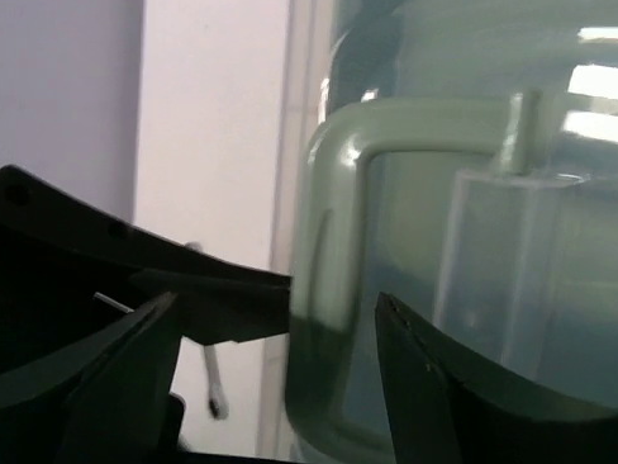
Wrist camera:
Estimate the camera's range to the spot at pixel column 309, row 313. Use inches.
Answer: About 5.8 inches.
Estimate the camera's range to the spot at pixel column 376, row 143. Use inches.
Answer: About 5.5 inches.
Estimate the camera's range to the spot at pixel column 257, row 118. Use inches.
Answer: About 20.9 inches.
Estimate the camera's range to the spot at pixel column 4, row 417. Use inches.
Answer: About 2.3 inches.
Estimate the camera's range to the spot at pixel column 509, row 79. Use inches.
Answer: About 8.1 inches.
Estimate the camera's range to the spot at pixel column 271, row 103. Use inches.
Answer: About 20.1 inches.
